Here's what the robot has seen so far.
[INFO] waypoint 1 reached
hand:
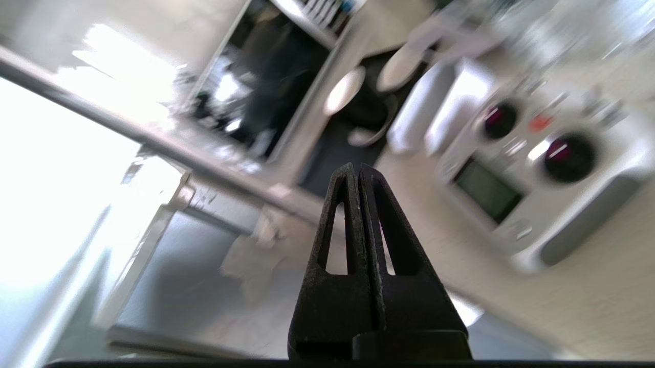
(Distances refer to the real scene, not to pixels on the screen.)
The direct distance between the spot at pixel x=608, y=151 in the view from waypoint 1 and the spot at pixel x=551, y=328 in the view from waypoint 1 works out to 16 cm.
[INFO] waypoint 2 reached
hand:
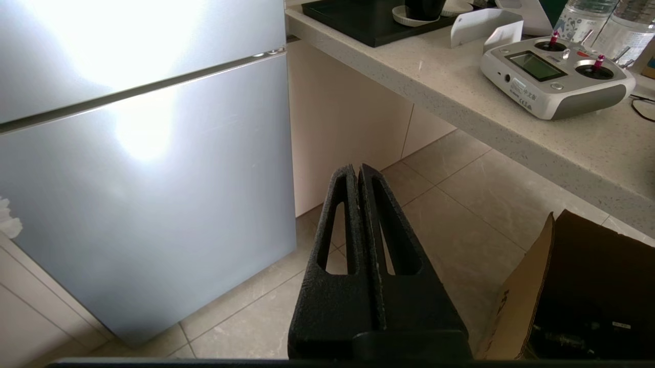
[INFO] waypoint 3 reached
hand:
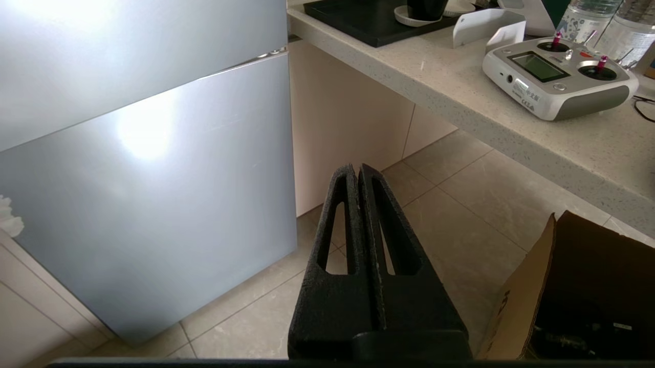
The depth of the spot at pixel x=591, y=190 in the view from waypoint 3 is 41 cm.
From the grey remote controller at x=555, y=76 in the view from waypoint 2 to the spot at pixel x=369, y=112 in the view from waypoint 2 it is 74 cm.
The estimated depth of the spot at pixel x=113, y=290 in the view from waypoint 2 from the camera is 82 cm.
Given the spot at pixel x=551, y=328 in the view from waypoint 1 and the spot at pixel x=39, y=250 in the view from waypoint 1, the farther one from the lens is the spot at pixel x=39, y=250 in the view from waypoint 1.
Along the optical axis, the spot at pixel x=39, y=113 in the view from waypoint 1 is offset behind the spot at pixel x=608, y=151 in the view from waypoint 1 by 23 cm.
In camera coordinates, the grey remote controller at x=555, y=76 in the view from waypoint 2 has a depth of 47 cm.
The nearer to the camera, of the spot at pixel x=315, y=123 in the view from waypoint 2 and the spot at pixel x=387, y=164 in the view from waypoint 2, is the spot at pixel x=315, y=123 in the view from waypoint 2.
